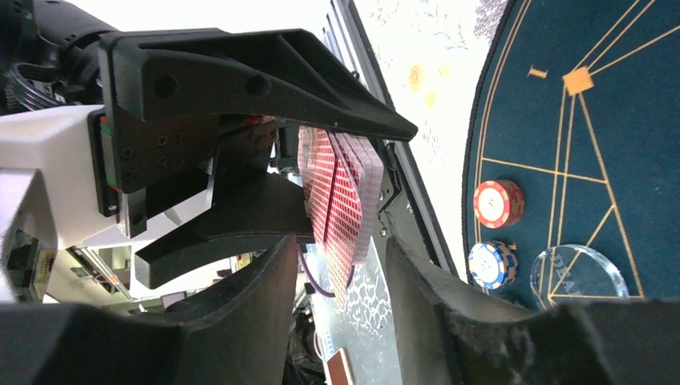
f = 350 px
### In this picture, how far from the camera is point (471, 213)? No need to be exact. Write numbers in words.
Thirty-four centimetres

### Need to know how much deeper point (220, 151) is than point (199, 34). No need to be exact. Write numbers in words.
Five centimetres

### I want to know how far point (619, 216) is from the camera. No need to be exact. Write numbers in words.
Twenty-two centimetres

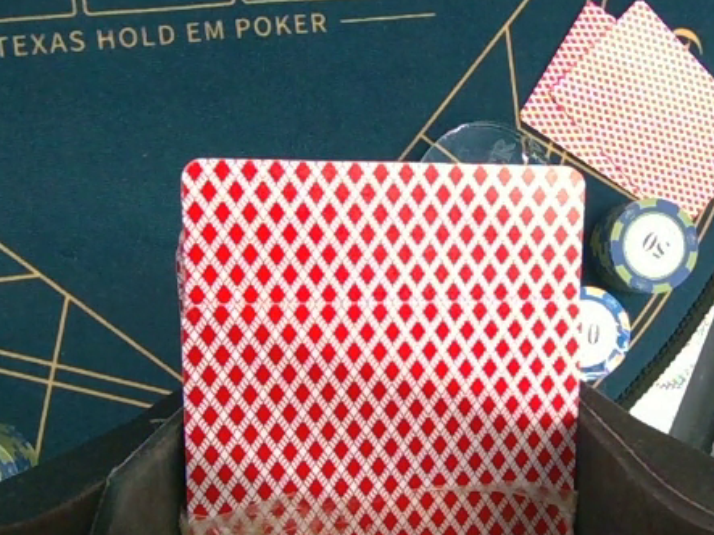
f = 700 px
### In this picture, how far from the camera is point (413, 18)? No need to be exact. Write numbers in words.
Thirty centimetres

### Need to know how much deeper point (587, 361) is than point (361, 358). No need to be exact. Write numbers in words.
Eighteen centimetres

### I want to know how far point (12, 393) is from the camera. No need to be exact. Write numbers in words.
Twenty-eight centimetres

